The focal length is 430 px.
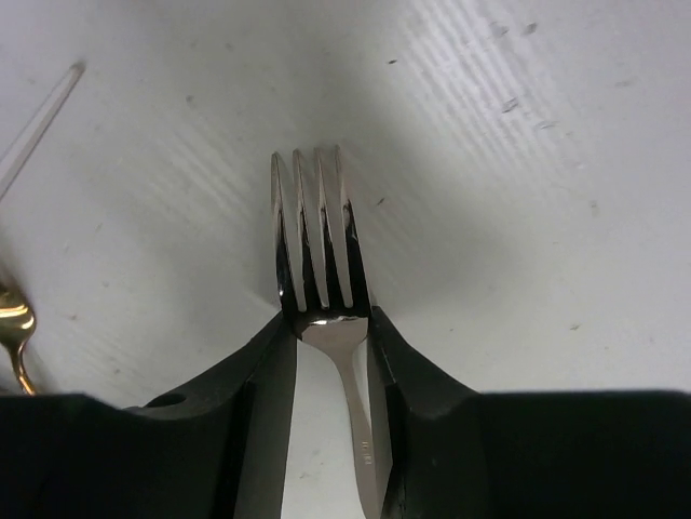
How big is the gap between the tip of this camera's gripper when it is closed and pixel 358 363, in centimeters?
2.6

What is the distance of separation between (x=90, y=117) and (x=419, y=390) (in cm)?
11.4

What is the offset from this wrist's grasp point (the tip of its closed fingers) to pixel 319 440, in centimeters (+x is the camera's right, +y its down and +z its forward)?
(-0.7, 5.9, 3.9)

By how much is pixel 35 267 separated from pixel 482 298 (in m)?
0.153

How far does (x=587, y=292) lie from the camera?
0.150m

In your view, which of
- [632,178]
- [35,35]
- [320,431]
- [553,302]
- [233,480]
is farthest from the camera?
[320,431]

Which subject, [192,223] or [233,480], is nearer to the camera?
[233,480]

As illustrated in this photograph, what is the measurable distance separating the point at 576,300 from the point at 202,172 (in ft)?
0.438

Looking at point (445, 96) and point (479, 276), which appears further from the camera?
point (479, 276)

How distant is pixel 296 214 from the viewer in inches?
5.16

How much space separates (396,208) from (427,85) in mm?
36

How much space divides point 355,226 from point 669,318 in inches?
4.86

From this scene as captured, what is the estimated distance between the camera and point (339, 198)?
0.427 feet

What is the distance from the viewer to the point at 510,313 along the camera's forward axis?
0.505 ft

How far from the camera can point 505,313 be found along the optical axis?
0.504ft

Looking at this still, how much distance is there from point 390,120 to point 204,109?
5.2cm

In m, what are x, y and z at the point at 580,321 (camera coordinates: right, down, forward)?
(0.086, 0.022, 0.156)

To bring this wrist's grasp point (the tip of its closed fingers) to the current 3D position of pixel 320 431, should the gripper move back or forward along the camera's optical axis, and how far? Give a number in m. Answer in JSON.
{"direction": "forward", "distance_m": 0.036}

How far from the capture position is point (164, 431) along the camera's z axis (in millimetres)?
44

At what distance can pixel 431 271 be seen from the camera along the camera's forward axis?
0.474 ft

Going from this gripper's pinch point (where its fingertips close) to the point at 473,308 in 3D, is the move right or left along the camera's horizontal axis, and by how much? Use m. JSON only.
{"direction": "right", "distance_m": 0.050}

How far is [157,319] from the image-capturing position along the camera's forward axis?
0.503ft

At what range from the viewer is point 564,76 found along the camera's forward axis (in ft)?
0.374

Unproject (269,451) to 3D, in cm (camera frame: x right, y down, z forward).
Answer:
(-1.7, 4.0, 9.0)

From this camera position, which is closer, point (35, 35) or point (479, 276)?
point (35, 35)

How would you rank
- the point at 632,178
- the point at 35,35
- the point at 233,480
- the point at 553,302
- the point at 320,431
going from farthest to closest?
the point at 320,431 → the point at 553,302 → the point at 632,178 → the point at 35,35 → the point at 233,480

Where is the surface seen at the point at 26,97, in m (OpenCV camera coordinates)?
(-0.088, -0.045, 0.115)
